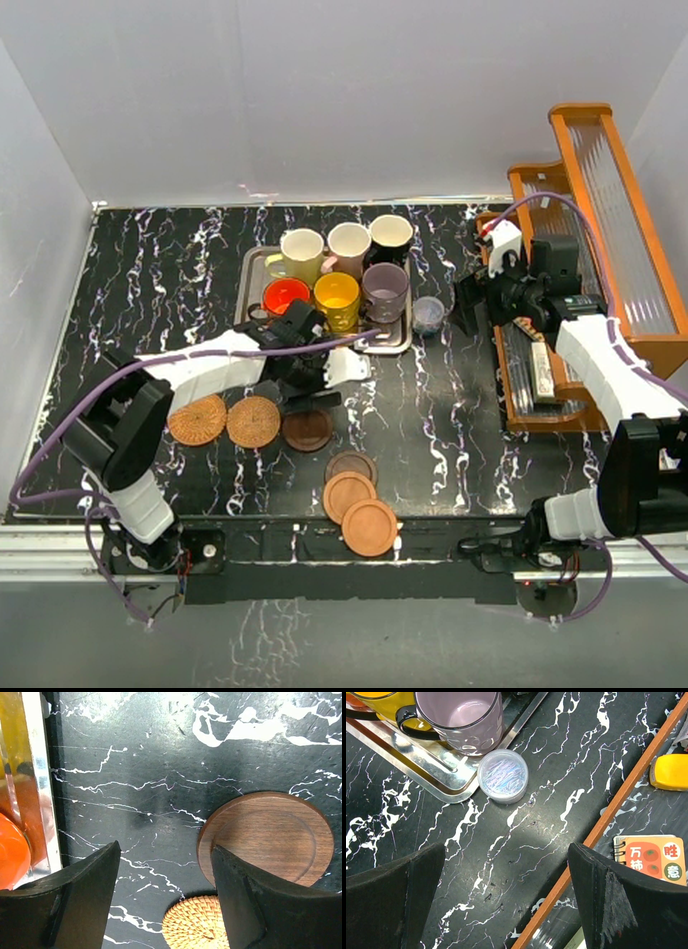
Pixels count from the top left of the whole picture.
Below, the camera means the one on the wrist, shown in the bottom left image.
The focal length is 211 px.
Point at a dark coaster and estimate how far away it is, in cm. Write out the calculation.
Position in the image: (273, 837)
Opposite edges: (198, 839), (333, 839)
Size in the image = 333 - 198 = 135 px
Actual size: about 8.6 cm
Depth = focal length * actual size / size in the image = 211 * 8.6 / 135 = 13.4 cm
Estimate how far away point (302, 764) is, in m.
0.12
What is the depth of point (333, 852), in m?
0.14
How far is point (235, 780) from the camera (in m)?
0.13
